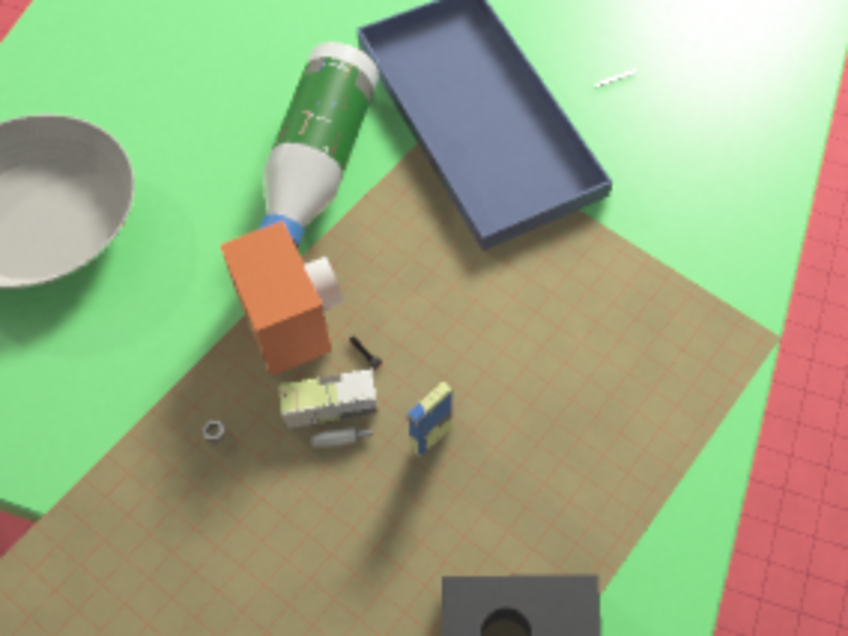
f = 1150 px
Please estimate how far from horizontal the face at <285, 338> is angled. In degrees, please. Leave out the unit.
90

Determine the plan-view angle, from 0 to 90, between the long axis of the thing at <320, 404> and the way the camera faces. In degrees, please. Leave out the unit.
84

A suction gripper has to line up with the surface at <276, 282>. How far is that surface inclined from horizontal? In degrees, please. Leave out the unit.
0

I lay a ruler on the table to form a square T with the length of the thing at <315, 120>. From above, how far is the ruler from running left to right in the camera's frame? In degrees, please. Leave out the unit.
17

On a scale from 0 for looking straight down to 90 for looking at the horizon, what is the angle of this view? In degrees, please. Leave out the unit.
28

